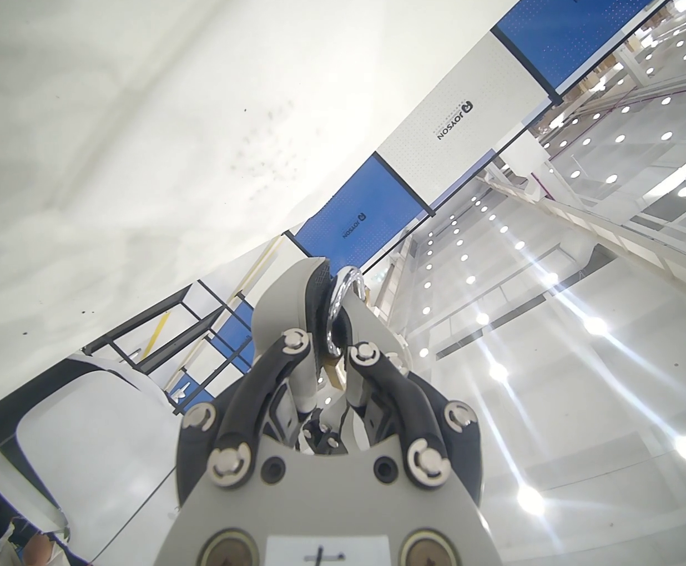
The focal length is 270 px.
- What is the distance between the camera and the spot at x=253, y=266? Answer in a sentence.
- The spot at x=253, y=266 sits 392.4 cm from the camera.
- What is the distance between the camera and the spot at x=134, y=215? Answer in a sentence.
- The spot at x=134, y=215 sits 14.6 cm from the camera.
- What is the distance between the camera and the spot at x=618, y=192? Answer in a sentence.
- The spot at x=618, y=192 sits 692.0 cm from the camera.
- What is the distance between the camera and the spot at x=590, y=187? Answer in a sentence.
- The spot at x=590, y=187 sits 768.7 cm from the camera.
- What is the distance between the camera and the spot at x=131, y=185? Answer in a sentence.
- The spot at x=131, y=185 sits 12.6 cm from the camera.
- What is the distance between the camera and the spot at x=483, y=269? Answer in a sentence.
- The spot at x=483, y=269 sits 970.6 cm from the camera.
